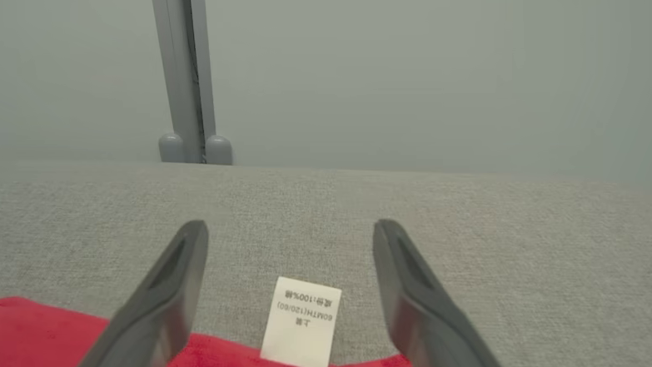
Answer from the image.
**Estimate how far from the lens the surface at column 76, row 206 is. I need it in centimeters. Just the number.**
23.5

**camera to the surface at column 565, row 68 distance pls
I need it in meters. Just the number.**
0.558

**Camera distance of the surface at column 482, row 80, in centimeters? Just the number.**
56.5

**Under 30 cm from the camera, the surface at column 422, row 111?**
nope

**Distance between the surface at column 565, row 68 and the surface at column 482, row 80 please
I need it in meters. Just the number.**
0.102

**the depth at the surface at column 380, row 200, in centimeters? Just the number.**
27.7

